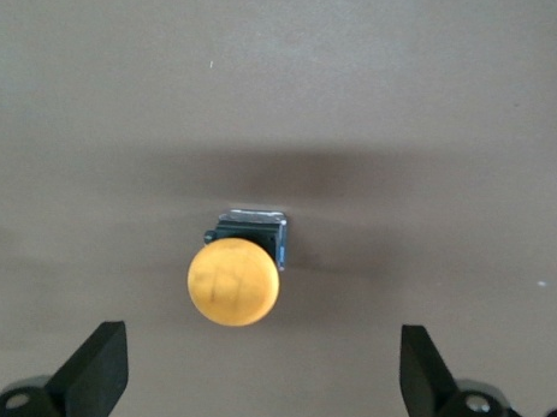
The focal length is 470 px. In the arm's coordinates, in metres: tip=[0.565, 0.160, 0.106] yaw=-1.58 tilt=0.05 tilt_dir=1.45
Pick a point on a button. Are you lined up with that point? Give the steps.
Button: pixel (233, 283)
Where the gripper would land: (277, 296)
Gap right in the image ≈ -0.019 m
Gap up in the image ≈ 0.006 m
Image right, in the arm's axes = (cos(yaw), sin(yaw)) = (cos(-1.58), sin(-1.58)) = (-0.009, -1.000)
Image up, in the arm's axes = (-sin(yaw), cos(yaw)) = (1.000, -0.009)
Move = gap right * image right + gap up * image up = -0.019 * (-0.009, -1.000) + 0.006 * (1.000, -0.009) = (0.006, 0.019) m
Goal = tip + move = (0.565, 0.160) + (0.006, 0.019) = (0.571, 0.179) m
Length of the move = sqrt(0.006^2 + 0.019^2) = 0.01992 m
Lined up (within 0.02 m)? 0.01992 < 0.02, so yes
